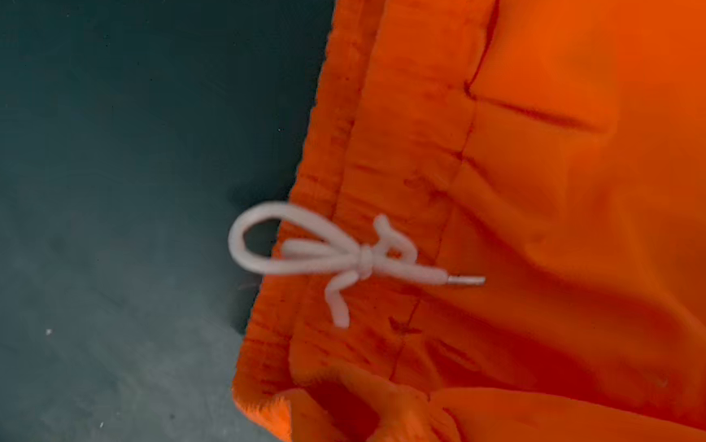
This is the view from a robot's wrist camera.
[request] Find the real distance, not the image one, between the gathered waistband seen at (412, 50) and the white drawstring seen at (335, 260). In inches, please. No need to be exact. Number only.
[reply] 3
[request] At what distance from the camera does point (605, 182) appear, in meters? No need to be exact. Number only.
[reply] 0.22
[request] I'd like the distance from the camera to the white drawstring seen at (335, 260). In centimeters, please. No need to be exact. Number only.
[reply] 20
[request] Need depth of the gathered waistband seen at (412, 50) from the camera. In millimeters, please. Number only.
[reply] 203
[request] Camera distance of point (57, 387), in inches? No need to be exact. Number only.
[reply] 8
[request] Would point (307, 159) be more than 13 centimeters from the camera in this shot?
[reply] Yes.
